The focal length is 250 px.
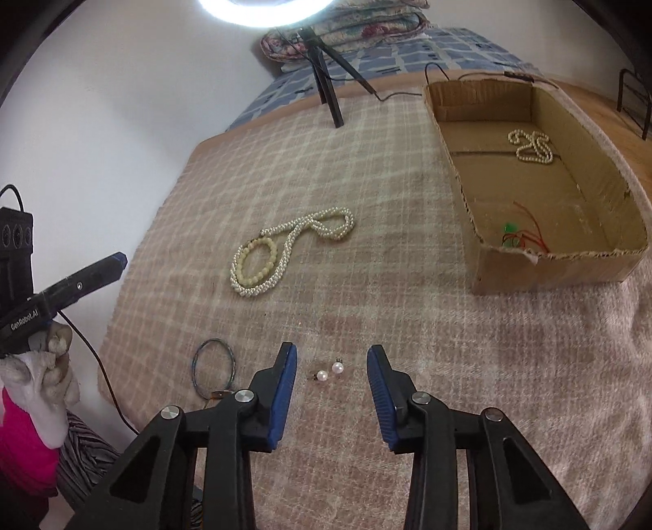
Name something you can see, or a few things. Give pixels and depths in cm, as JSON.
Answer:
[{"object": "cardboard box", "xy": [542, 268], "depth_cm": 10.9}]

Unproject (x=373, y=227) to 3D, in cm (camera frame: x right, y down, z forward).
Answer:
(4.3, -5.3, 23.2)

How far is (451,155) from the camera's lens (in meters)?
0.227

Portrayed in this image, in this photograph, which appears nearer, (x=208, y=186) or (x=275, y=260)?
(x=275, y=260)

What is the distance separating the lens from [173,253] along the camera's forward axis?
14.95 inches

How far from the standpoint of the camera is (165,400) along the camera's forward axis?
0.248 m

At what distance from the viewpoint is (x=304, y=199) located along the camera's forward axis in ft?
0.956

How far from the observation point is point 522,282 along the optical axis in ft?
0.435

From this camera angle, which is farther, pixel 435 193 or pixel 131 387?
pixel 131 387

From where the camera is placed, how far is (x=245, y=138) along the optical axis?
49.3 cm

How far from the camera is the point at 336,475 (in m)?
0.148

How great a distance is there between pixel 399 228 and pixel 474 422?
0.184 m

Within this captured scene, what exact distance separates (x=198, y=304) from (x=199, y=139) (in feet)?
2.089

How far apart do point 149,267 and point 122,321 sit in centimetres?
13.3

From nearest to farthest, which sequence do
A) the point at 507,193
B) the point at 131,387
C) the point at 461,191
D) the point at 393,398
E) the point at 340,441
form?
1. the point at 393,398
2. the point at 461,191
3. the point at 340,441
4. the point at 507,193
5. the point at 131,387

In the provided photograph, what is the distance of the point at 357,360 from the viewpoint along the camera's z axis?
7.26 inches

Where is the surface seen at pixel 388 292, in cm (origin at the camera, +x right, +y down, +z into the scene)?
(4.9, 0.7, 19.8)

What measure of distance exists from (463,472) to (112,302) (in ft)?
2.247
